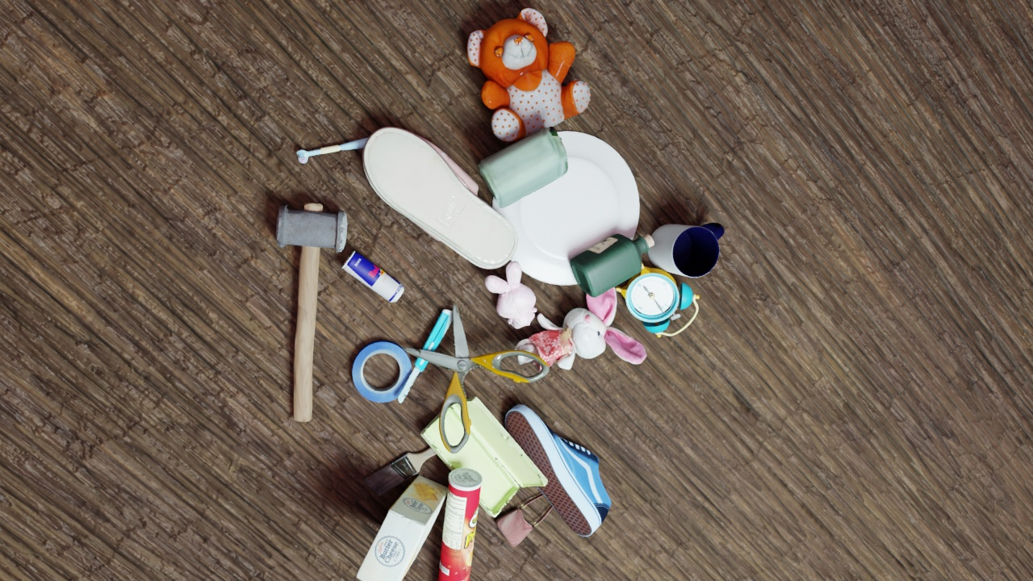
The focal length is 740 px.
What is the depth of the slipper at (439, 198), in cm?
110.4
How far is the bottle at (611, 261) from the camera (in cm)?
115.9
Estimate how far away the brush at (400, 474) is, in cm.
116.9
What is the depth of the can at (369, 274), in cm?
110.8
